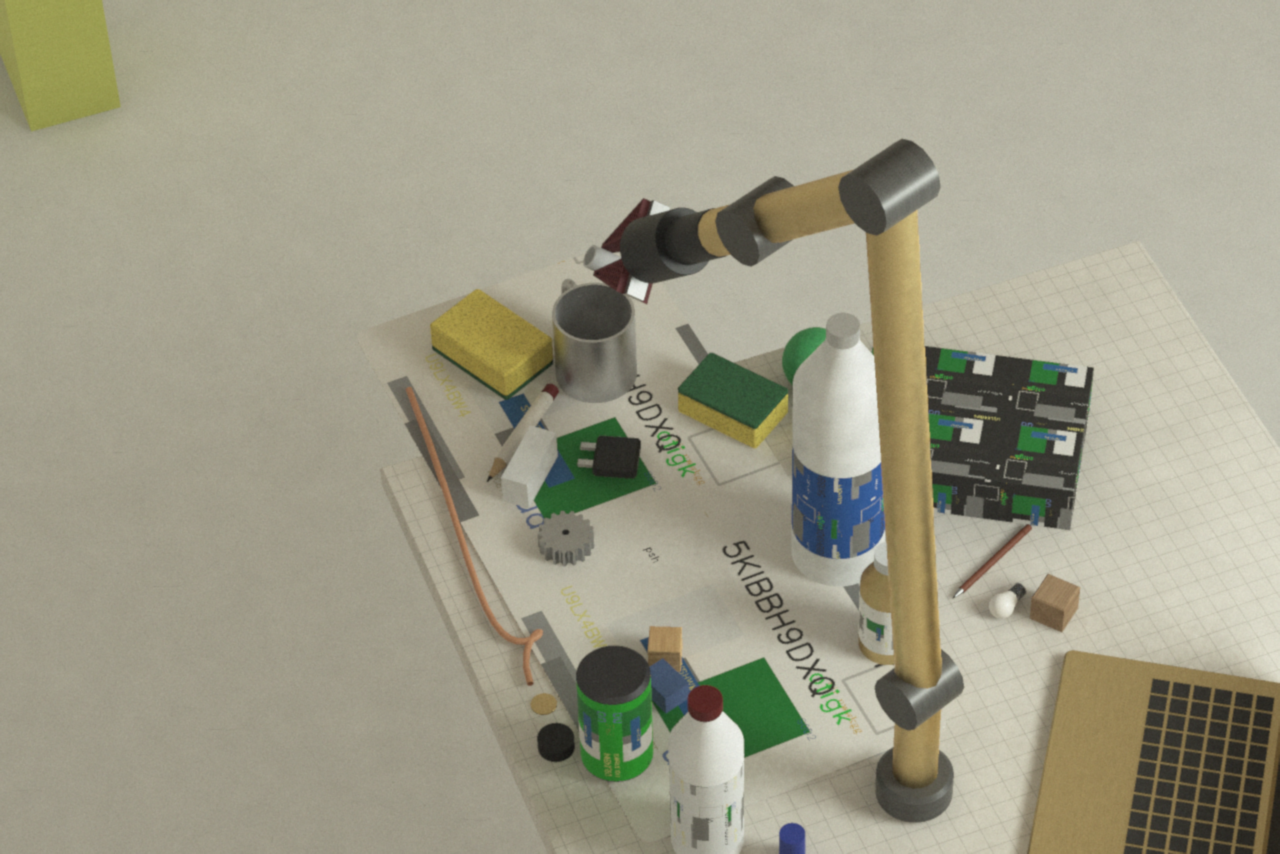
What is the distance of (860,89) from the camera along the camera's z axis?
201.54 inches

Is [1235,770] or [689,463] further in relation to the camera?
[689,463]

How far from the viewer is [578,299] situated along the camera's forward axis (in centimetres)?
364.6

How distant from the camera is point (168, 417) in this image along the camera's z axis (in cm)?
474.2

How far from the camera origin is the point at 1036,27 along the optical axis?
519.5cm

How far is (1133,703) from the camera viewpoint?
3373mm

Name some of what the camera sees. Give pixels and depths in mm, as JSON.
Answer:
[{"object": "box", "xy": [1006, 435], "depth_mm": 3533}, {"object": "bottle", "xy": [706, 778], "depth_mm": 3176}]

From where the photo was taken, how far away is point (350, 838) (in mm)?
4294

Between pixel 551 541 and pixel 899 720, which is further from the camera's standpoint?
pixel 551 541

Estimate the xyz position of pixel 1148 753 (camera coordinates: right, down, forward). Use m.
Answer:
(0.457, 0.294, 3.333)

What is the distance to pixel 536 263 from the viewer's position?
16.108 ft

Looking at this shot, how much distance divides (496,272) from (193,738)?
0.836m

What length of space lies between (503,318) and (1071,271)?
0.580 m

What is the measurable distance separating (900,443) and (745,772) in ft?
1.588

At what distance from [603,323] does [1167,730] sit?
71.4 centimetres

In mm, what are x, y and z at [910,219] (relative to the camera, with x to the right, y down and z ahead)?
(206, -158, 2824)

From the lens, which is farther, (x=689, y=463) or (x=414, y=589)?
(x=414, y=589)

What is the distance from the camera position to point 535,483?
11.674 feet
